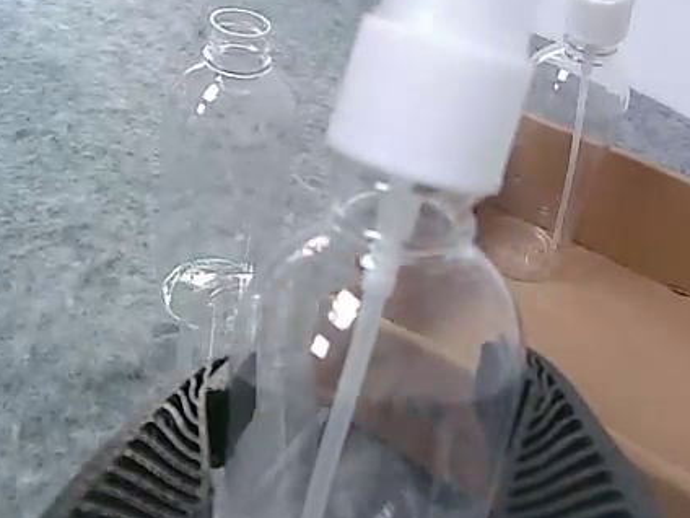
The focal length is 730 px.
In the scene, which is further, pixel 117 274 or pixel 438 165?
pixel 117 274

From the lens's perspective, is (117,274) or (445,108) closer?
(445,108)

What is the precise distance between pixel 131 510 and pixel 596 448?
5.7cm

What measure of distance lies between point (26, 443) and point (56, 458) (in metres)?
0.011

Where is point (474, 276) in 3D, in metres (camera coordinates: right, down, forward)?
(0.018, 0.002, 0.100)

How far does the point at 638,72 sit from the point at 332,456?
0.505 meters

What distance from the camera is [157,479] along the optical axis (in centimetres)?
9.7

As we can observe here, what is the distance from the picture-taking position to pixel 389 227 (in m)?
0.091

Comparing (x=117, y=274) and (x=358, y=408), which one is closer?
(x=358, y=408)

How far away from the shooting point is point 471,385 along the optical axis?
0.325ft

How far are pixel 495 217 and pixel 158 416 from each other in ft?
0.851

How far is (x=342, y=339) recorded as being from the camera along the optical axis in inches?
3.81

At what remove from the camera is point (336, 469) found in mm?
102

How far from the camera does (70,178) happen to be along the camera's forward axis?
0.345 metres

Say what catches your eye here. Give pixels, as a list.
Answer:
- open bottle [238, 92]

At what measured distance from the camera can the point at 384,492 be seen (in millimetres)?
102

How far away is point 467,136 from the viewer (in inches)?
3.27

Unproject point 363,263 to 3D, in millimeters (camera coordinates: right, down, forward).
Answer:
(2, 1, 94)
